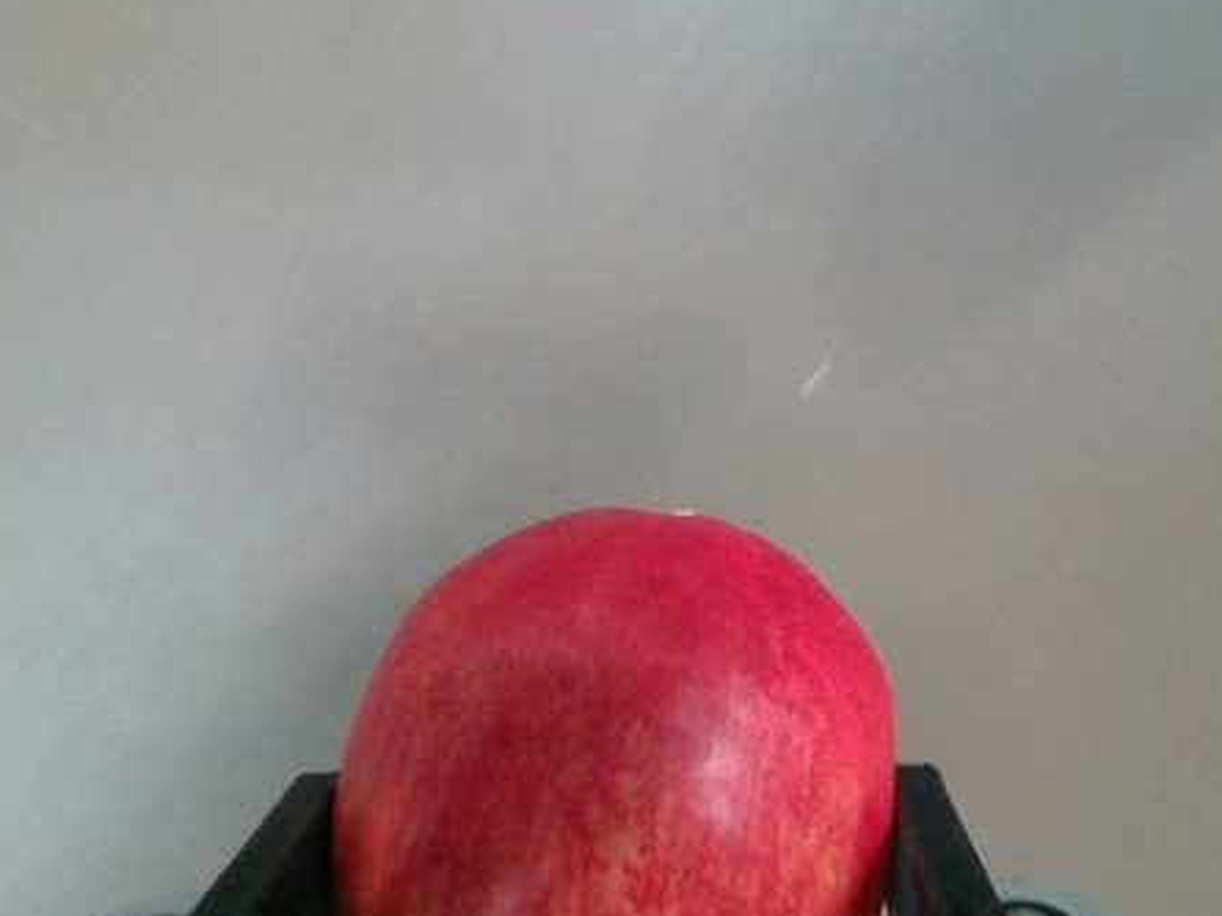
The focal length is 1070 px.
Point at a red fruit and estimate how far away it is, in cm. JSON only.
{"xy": [616, 779], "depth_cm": 11.4}
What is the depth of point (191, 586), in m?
0.34
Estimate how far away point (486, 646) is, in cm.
12.5
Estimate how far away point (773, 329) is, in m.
0.34
